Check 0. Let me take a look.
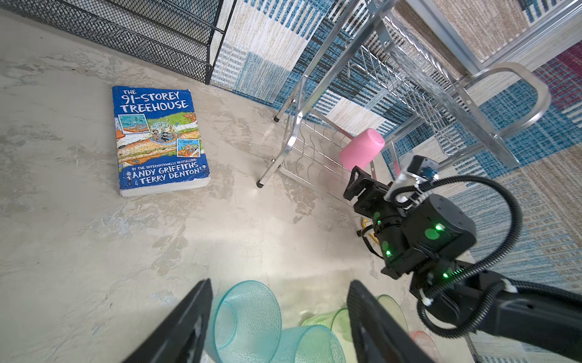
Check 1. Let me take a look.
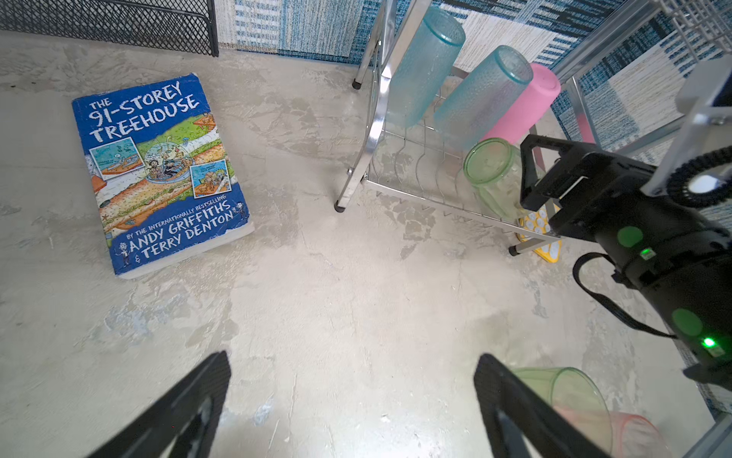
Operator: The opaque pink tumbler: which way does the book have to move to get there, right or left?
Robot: right
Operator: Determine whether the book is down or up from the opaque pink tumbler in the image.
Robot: down
